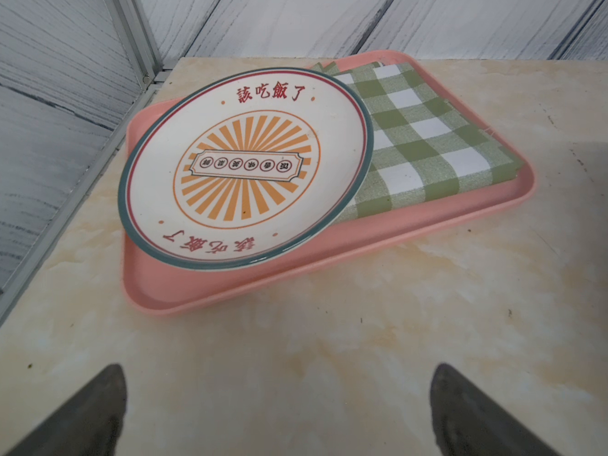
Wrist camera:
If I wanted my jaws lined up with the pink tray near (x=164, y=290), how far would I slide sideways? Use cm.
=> About 6.6 centimetres left, I think.
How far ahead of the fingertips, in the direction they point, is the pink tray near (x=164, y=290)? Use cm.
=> 9.0 centimetres more.
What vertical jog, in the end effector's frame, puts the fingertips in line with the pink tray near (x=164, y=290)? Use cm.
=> Move the gripper 5.4 centimetres down.
